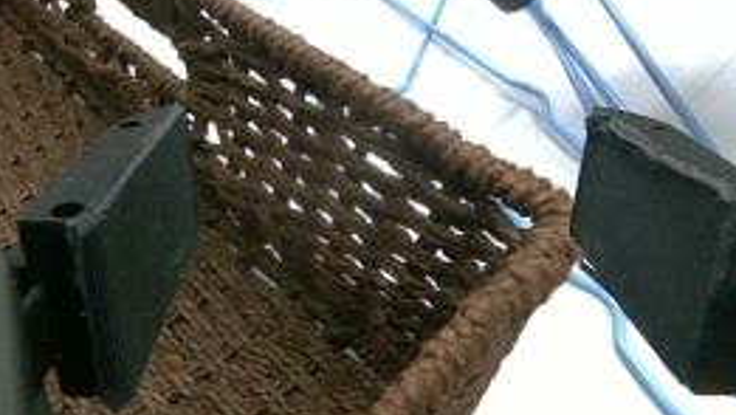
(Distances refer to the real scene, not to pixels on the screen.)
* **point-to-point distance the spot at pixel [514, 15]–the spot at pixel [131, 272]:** 36.3 cm
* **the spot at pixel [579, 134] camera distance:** 32.7 cm
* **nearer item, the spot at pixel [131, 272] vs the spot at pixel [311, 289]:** the spot at pixel [131, 272]
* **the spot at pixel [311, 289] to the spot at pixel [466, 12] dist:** 24.0 cm
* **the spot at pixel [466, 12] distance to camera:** 39.7 cm
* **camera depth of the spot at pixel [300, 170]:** 19.6 cm
